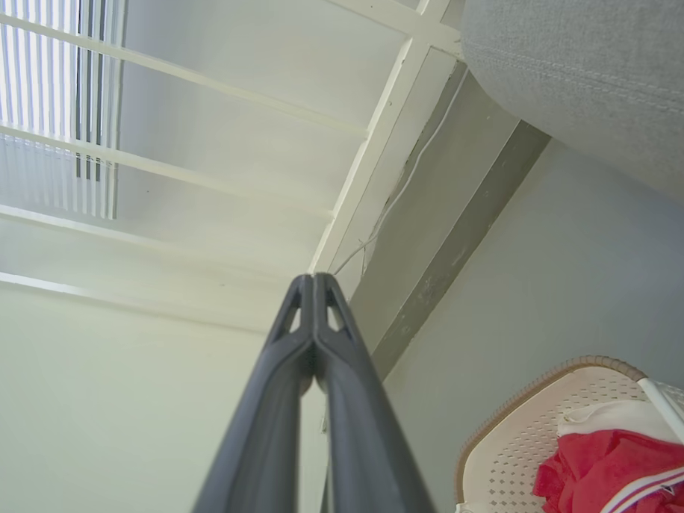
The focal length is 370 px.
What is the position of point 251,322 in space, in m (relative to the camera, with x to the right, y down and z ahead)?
(-0.252, 0.184, 0.990)

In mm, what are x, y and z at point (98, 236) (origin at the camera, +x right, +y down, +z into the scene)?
(-545, -45, 755)

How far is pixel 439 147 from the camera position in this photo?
0.83 m

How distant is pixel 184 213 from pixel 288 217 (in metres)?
0.30

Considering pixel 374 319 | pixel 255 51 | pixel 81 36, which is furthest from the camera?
pixel 374 319

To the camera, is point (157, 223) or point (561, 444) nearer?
point (561, 444)

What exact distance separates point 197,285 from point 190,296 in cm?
3.7

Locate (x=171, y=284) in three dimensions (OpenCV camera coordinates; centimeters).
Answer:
(-46.7, 7.7, 95.2)

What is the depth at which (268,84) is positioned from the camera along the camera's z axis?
0.74 m

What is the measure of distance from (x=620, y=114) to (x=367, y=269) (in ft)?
2.76

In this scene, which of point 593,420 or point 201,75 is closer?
point 593,420

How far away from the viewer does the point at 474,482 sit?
1.504 ft

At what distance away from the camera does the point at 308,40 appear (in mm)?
712

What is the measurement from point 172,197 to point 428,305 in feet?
2.38

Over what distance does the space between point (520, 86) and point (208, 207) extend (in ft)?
2.84

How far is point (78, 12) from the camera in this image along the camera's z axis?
0.57 m

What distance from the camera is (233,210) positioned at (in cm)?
100.8

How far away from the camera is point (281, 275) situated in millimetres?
1065

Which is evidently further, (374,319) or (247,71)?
(374,319)

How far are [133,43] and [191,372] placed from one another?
77.7 cm

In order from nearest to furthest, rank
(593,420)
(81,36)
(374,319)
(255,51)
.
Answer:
(593,420)
(81,36)
(255,51)
(374,319)

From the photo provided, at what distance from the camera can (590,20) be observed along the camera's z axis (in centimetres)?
20.6

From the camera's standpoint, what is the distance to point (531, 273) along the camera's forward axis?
24.16 inches
